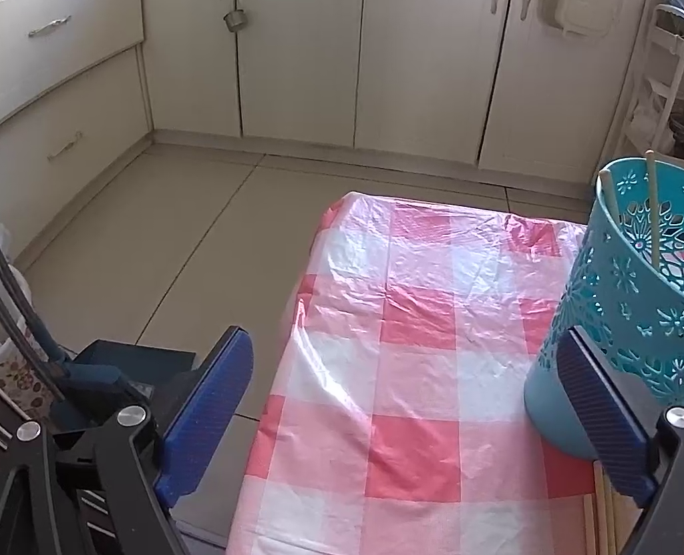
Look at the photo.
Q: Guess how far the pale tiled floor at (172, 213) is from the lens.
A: 107.1 centimetres
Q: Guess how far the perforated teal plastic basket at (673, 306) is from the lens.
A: 11.3 centimetres
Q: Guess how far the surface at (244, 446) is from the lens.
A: 64.7 centimetres
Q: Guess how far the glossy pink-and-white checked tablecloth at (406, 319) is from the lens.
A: 29.9 centimetres
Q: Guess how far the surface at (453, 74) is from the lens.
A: 94.3 centimetres
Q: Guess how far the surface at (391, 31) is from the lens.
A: 90.3 centimetres
